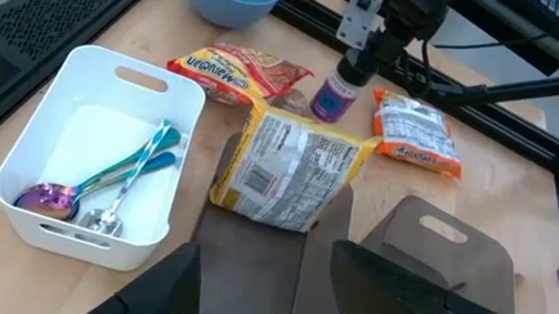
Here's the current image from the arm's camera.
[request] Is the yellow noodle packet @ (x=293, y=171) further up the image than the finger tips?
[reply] Yes
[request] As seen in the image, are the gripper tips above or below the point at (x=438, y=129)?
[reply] Below
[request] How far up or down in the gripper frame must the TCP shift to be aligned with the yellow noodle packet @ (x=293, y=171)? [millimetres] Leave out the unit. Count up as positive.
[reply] -70
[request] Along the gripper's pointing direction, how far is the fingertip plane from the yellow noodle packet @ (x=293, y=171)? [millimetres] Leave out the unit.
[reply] 276
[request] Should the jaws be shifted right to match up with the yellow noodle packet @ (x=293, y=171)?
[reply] Yes
